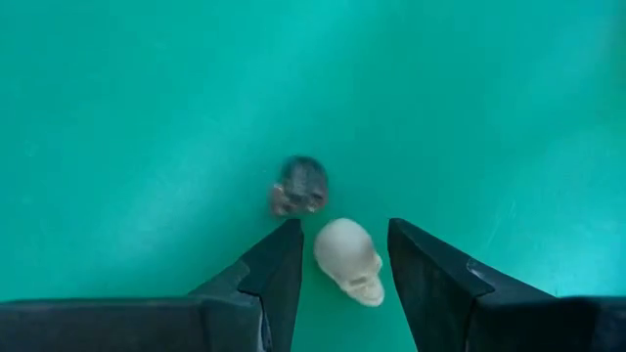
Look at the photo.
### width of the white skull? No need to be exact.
~2 cm

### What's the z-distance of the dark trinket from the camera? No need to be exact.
~11 cm

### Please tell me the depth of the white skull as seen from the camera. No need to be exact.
~10 cm

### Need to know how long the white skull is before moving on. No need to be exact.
~3 cm

